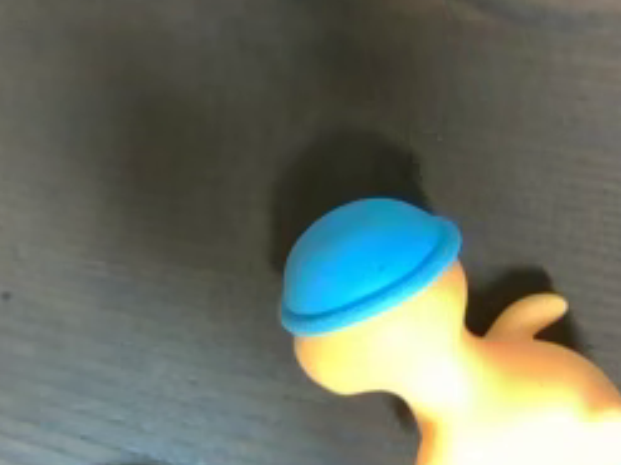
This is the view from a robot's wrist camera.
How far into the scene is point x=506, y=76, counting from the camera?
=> 0.286 m or so.
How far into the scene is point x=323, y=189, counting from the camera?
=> 0.275 m or so.
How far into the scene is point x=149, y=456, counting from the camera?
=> 0.257 m or so.
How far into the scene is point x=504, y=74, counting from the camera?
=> 0.287 m or so.
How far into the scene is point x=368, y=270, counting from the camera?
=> 0.221 m or so.
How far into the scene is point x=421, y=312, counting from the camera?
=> 0.223 m or so.
